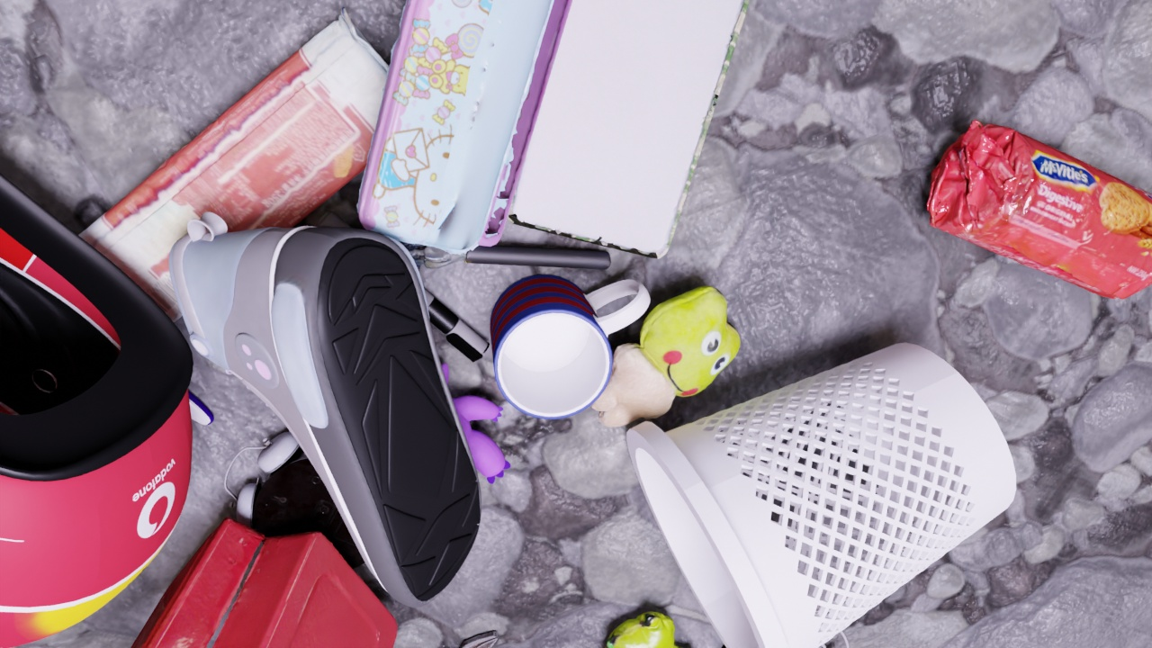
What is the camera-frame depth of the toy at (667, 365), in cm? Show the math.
Edges: (726, 300), (603, 424)
Real span across the line of sight ≈ 12.1 cm
Apparent span = √((726 - 603)² + (424 - 300)²) = 175 px
Focal length ≈ 830 px
Distance = focal length × real span / apparent span = 830 × 12.1 / 175 = 57.4 cm
